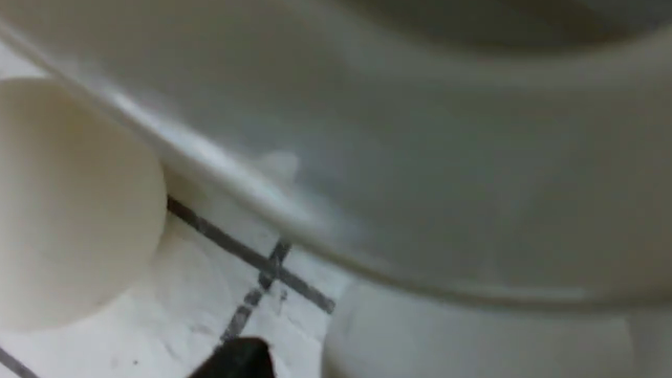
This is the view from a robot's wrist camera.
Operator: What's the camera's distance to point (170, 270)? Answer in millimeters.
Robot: About 162 mm
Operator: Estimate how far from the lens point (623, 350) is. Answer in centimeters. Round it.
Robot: About 11 cm
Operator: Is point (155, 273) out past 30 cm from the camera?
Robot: No
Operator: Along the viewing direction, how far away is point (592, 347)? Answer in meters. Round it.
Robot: About 0.11 m
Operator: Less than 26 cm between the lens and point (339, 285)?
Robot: Yes
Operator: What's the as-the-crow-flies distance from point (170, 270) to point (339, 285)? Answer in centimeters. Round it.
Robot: About 3 cm
